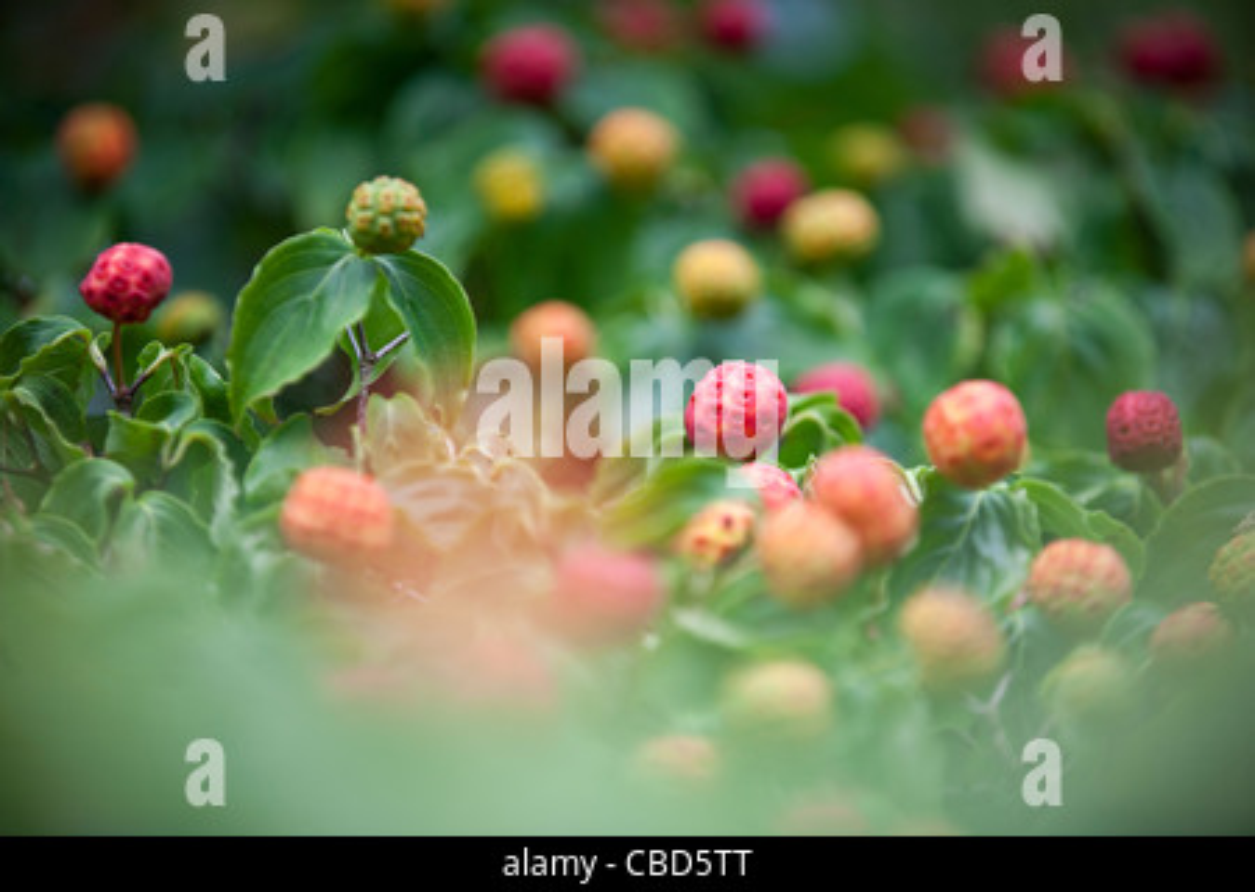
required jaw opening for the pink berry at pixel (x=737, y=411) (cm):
2.0
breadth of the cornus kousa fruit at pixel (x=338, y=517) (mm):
20
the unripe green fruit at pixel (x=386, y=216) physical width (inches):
0.6
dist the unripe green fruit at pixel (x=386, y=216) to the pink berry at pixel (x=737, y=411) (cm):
8.0
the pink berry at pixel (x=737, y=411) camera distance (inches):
16.8
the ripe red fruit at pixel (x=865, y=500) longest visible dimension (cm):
2.2
